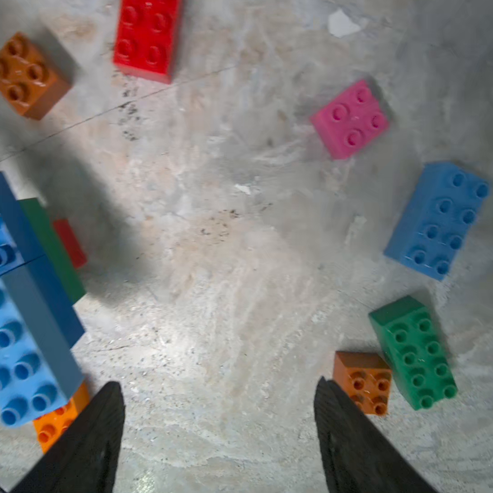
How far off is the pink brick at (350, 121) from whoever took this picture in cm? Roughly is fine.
Close to 18 cm.

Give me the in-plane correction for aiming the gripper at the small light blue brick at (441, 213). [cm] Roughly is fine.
You'd go 14 cm to the right and 1 cm up.

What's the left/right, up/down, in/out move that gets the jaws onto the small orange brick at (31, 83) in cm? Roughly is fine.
11 cm to the left, 8 cm up and 13 cm forward from the fingertips.

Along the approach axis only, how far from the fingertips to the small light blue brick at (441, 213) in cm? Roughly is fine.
Something like 11 cm.

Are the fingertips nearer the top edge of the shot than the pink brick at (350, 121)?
No.

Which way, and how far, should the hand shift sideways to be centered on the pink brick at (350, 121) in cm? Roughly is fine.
About 8 cm to the right, I think.

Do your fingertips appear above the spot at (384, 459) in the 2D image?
Yes.

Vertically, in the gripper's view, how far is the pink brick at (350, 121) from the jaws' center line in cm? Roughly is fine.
Go 6 cm up.

